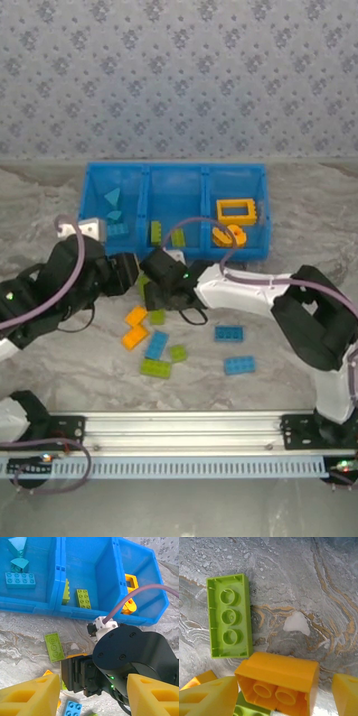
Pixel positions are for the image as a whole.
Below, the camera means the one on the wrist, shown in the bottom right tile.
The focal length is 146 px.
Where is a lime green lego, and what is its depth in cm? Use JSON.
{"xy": [230, 621], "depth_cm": 11.6}
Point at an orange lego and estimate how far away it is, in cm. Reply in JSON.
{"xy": [279, 675], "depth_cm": 8.8}
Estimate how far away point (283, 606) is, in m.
0.119
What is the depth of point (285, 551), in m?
0.118
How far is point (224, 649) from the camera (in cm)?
11.6
